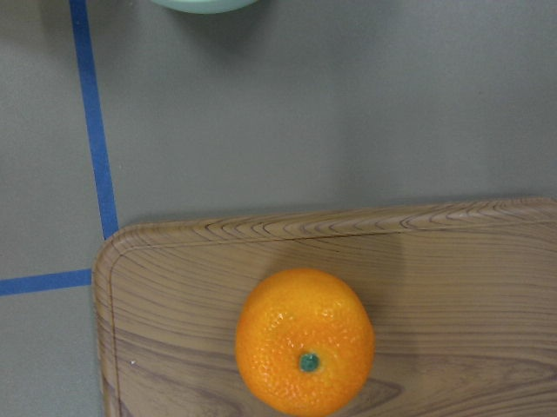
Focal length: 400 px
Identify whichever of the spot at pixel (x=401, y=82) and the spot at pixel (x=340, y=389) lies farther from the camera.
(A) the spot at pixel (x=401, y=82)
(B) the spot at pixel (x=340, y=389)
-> (A)
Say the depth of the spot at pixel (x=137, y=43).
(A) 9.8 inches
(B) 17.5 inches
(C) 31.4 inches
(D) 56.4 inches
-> (A)
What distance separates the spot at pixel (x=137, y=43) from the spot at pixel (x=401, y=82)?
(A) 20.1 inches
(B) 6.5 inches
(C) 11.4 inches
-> (B)
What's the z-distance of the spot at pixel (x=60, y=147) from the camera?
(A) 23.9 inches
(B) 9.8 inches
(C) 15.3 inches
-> (B)
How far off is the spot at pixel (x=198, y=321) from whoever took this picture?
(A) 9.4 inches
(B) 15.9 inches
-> (A)
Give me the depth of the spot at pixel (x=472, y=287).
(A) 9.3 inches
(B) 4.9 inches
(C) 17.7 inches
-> (A)
